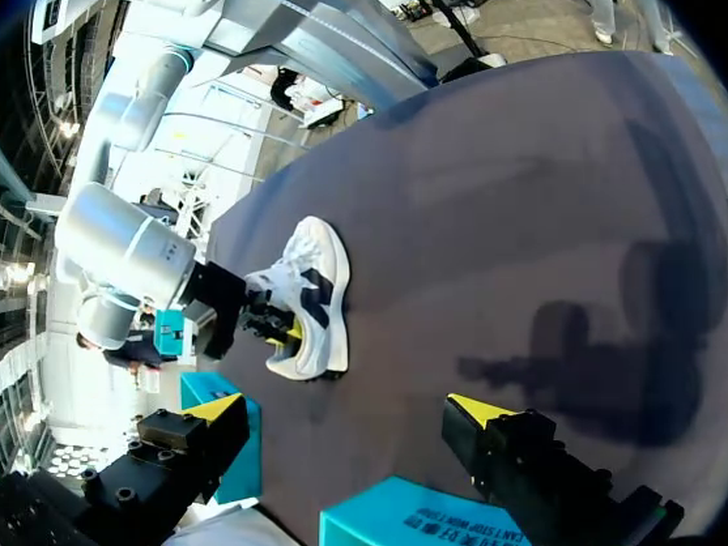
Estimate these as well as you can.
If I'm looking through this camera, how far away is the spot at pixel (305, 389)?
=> 49.7 cm
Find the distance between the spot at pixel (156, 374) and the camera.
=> 494.6 cm
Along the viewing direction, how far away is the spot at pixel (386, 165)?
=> 45.9 cm
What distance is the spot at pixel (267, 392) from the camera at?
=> 58.6 cm
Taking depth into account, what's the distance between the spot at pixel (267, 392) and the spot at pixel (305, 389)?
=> 15.7 cm
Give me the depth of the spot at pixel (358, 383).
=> 41.2 cm
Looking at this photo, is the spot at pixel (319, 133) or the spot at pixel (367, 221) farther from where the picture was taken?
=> the spot at pixel (319, 133)
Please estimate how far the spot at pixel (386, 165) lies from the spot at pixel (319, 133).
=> 198.9 cm
